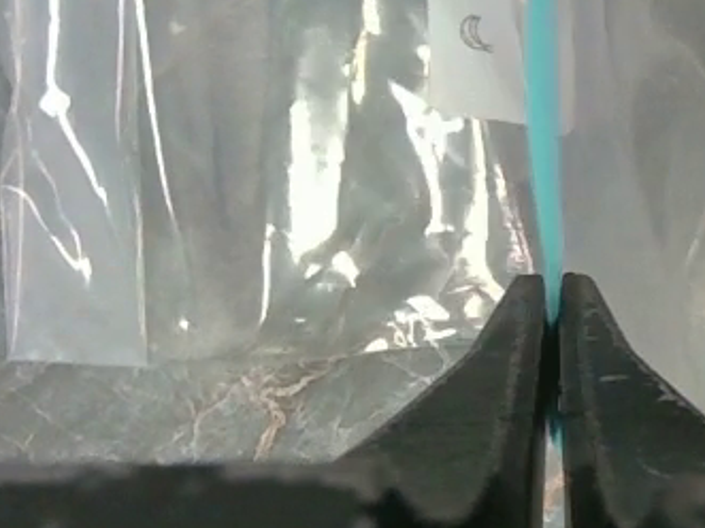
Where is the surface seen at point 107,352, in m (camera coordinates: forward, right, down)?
(0.273, -0.064, 0.023)

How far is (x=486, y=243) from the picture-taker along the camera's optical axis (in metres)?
0.26

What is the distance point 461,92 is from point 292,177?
5.2cm

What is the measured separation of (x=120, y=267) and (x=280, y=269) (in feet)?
0.14

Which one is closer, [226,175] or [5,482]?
[5,482]

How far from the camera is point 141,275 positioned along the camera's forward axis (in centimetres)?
26.9

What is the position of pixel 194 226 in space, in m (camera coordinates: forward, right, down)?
(0.266, -0.041, -0.011)

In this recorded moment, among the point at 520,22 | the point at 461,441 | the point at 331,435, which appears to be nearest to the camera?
the point at 461,441

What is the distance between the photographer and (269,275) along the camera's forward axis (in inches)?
10.53

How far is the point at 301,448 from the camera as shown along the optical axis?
27.5 centimetres

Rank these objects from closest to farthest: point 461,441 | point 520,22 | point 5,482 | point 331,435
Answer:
point 5,482 < point 461,441 < point 520,22 < point 331,435

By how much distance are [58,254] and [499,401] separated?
19.6 cm

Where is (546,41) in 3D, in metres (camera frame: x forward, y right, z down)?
(0.253, 0.054, -0.063)

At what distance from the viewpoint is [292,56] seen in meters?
0.26

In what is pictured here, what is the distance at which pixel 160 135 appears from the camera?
0.26 meters

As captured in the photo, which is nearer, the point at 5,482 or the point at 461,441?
the point at 5,482

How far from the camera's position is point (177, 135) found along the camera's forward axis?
26.2 cm

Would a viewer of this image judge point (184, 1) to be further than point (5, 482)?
Yes

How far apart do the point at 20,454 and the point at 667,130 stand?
200 millimetres

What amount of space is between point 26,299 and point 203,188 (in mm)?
54

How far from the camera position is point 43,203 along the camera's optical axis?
0.876ft

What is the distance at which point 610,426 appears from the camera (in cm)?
8.7

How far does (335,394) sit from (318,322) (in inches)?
0.84
